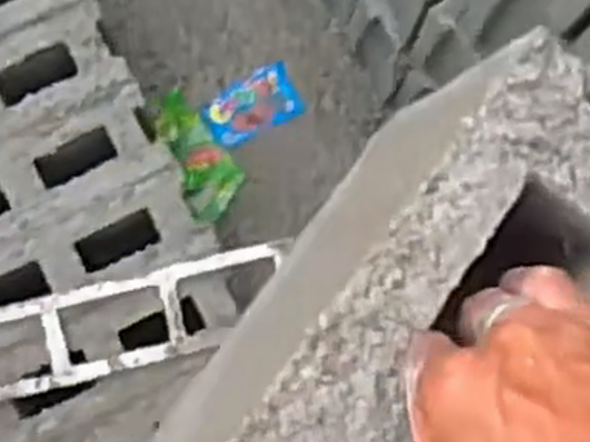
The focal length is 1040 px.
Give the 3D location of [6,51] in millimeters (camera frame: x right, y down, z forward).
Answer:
(-292, -172, 1063)

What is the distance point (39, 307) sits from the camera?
1010 mm

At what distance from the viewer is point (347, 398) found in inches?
13.21

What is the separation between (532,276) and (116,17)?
41.39 inches

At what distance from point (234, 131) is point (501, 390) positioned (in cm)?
105.4

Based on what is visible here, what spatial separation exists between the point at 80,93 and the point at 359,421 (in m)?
0.789

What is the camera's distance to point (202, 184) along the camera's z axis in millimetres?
1307

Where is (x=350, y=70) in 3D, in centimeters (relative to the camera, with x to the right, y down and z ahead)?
(7.1, -19.3, 133.1)

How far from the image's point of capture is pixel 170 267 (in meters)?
1.036

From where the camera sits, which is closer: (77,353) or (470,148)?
(470,148)

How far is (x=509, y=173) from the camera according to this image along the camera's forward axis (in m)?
0.349

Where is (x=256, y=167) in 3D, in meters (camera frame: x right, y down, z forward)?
(-0.048, -0.068, 1.315)

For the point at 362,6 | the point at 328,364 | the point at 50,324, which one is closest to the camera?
the point at 328,364

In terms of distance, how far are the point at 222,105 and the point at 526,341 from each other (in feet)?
3.458

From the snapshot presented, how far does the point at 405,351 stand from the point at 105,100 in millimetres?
780

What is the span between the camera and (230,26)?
1.351m

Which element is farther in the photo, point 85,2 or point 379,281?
point 85,2

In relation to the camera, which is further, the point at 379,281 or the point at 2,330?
the point at 2,330

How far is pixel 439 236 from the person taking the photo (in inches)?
13.52

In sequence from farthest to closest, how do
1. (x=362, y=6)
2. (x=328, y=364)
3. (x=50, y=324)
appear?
(x=362, y=6)
(x=50, y=324)
(x=328, y=364)

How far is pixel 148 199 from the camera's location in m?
1.051

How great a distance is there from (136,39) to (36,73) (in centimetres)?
28.3

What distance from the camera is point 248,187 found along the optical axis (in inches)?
51.26
